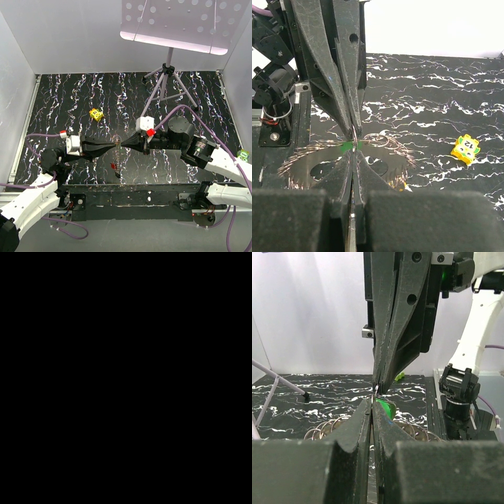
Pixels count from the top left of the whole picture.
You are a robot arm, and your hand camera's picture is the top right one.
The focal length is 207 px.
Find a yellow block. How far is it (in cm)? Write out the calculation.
Pixel: (465, 148)
Endpoints: (456, 142), (475, 154)
Size in pixels = sqrt((475 - 456)**2 + (154 - 142)**2) = 22 px
Real size ~ 5.3 cm
Distance = focal length * real size / size in pixels = 207 * 5.3 / 22 = 49.9 cm
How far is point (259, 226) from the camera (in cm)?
3.0
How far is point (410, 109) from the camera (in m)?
0.567
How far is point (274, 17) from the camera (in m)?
0.262
